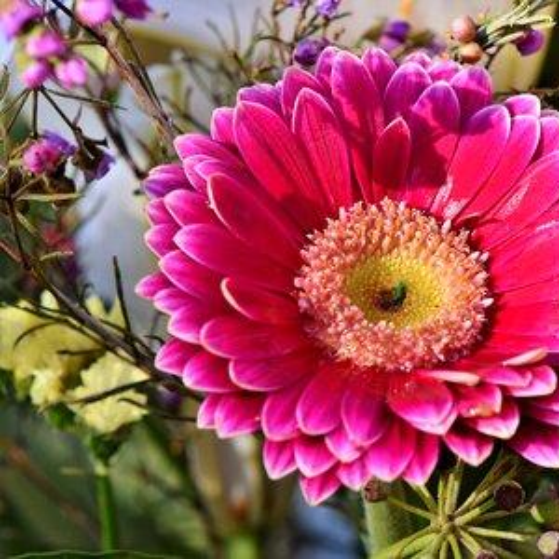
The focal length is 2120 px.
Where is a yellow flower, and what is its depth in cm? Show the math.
Pixel: (114, 403)
Edges: (94, 429), (123, 362)
Size in pixels = sqrt((123 - 94)^2 + (429 - 362)^2) = 73 px
True size: about 1.6 cm
Distance from the camera = focal length * true size / size in pixels = 2120 * 1.6 / 73 = 46.5 cm
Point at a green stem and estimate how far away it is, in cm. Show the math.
Pixel: (107, 511)
Edges: (101, 464), (110, 550)
Size in pixels = sqrt((110 - 101)^2 + (550 - 464)^2) = 86 px
True size: about 1.9 cm
Distance from the camera = focal length * true size / size in pixels = 2120 * 1.9 / 86 = 46.8 cm
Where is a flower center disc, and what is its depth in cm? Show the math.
Pixel: (392, 287)
Edges: (302, 267), (485, 310)
Size in pixels = sqrt((485 - 302)^2 + (310 - 267)^2) = 188 px
True size: about 3.7 cm
Distance from the camera = focal length * true size / size in pixels = 2120 * 3.7 / 188 = 41.7 cm
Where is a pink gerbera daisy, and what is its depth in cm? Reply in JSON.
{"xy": [392, 272], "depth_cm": 42.9}
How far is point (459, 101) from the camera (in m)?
0.407
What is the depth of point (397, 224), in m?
0.420
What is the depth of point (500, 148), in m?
0.405
